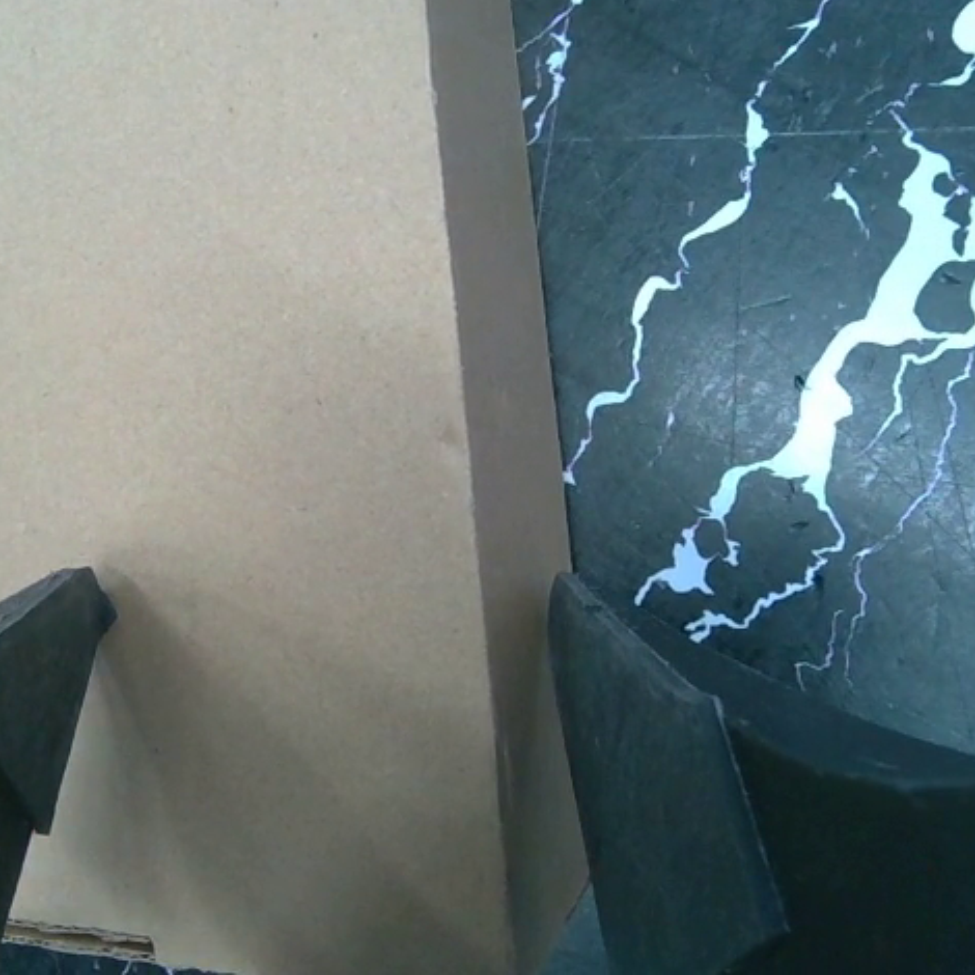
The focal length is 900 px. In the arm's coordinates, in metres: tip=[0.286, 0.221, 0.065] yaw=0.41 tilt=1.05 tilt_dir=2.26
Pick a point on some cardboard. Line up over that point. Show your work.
Cardboard: pixel (108, 279)
Going straight down, the gripper lands at: (317, 592)
Offset right in the picture ≈ -0.032 m
Offset up in the picture ≈ 0.053 m
Picture right, in the arm's axes = (cos(yaw), sin(yaw)) = (cos(0.41), sin(0.41)) = (0.917, 0.399)
Picture up, in the arm's axes = (-sin(yaw), cos(yaw)) = (-0.399, 0.917)
Move = offset right × picture right + offset up × picture up = -0.032 × (0.917, 0.399) + 0.053 × (-0.399, 0.917) = (-0.050, 0.036) m
New position = tip + move = (0.286, 0.221) + (-0.050, 0.036) = (0.236, 0.257) m
Length of the move = √((-0.050)² + 0.036²) = 0.062 m
Already lined up (within 0.02 m)? 0.062 ≥ 0.02, so no
